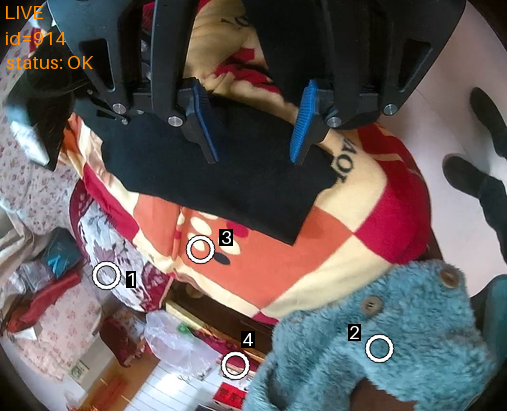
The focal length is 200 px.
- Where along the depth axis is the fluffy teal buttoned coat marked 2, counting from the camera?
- 0.121 metres
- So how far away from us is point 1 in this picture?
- 0.529 metres
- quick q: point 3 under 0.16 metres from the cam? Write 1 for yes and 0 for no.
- 0
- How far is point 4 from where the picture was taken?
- 0.719 metres
